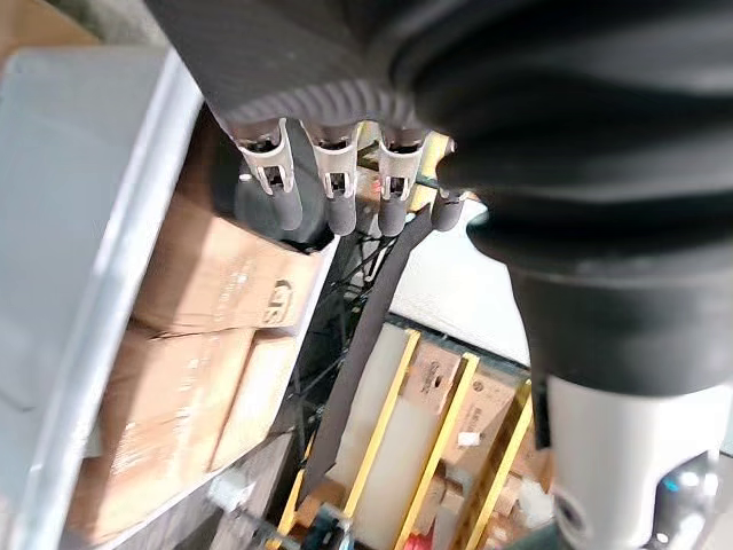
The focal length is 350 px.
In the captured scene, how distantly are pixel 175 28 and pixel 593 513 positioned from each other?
0.134 meters

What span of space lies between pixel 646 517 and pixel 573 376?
1.52 inches

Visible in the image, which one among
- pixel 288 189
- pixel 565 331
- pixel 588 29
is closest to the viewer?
pixel 588 29

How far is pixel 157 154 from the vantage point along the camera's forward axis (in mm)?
254

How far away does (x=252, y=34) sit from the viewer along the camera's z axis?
6.8 centimetres

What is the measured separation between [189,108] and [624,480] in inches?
12.41

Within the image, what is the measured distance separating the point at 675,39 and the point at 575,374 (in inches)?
2.01

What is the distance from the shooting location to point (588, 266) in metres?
0.053

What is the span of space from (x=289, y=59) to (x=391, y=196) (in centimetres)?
10.0

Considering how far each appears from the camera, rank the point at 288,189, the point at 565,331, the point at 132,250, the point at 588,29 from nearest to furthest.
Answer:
1. the point at 588,29
2. the point at 565,331
3. the point at 288,189
4. the point at 132,250

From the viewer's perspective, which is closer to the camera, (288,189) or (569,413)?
(569,413)

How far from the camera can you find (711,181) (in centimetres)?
4.5

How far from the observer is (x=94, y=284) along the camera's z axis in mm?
262

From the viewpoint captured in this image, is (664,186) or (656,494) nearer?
(664,186)

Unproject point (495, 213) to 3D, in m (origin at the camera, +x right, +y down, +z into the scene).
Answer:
(0.024, -0.014, 0.068)

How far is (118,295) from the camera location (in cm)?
27.0

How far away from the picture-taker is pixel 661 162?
45 mm

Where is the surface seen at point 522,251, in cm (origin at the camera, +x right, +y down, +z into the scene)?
(2.6, -0.6, 6.1)

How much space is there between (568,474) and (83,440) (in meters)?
0.371

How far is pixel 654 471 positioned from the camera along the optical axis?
0.065 metres

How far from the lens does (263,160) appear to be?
0.131 metres

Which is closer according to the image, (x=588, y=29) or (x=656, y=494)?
(x=588, y=29)

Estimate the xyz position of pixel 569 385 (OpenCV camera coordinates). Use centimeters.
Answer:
(3.7, 1.9, 6.6)
